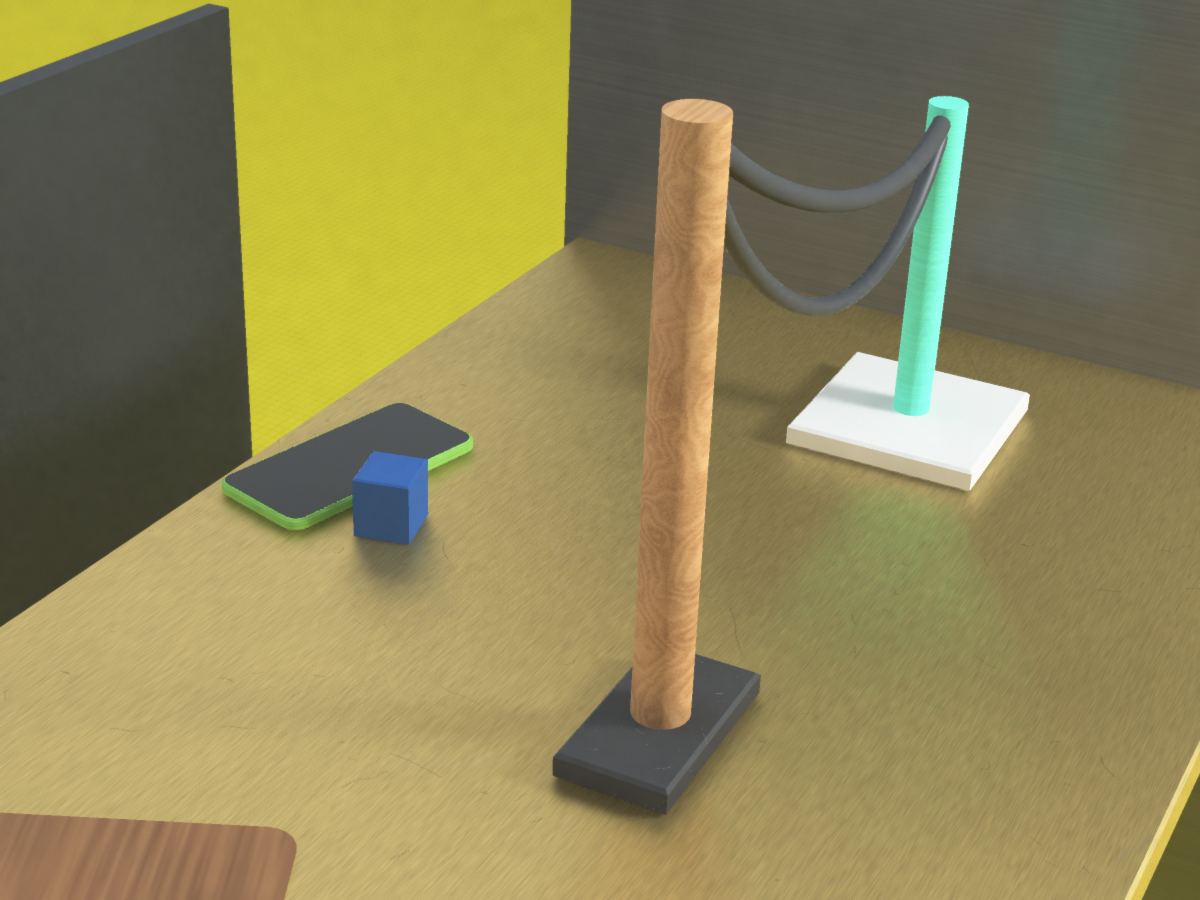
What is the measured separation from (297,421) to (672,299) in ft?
5.888

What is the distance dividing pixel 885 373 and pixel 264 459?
1.336ft

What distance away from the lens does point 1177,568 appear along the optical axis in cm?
115.3

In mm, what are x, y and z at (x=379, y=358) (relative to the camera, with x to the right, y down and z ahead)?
(-302, -125, 2783)

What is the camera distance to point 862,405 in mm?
1284

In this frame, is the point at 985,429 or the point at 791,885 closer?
the point at 791,885

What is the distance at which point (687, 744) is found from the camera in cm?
96.8

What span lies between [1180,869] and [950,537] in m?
0.493

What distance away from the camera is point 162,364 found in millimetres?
1687

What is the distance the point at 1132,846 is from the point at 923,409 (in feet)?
1.308

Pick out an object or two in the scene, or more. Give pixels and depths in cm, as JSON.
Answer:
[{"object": "block", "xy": [390, 497], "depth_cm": 113.2}]

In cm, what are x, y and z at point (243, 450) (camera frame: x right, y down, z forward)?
(-32.1, 0.0, 182.6)

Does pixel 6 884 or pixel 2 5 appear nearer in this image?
pixel 6 884

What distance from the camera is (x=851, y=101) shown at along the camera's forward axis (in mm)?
1391

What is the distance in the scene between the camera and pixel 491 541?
3.781 ft

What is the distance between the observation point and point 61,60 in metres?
1.510

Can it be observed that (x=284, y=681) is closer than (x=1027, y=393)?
Yes

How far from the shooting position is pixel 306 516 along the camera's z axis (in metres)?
1.154
